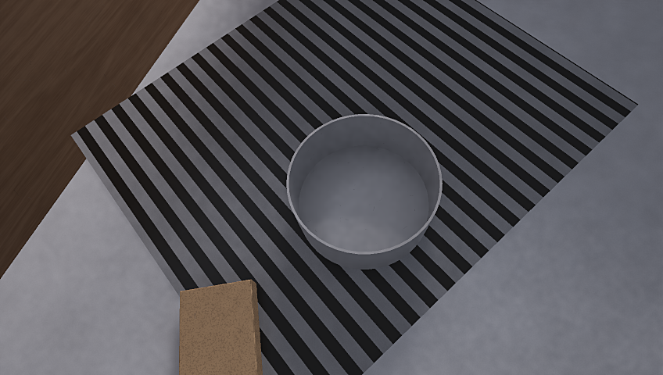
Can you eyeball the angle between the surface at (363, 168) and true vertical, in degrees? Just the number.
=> 90
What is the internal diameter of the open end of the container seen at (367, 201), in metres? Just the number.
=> 0.126
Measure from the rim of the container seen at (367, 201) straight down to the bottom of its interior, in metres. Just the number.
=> 0.051
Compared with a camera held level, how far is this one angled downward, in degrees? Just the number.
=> 65
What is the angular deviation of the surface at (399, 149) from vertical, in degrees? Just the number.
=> 2
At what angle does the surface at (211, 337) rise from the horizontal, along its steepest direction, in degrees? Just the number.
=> 0
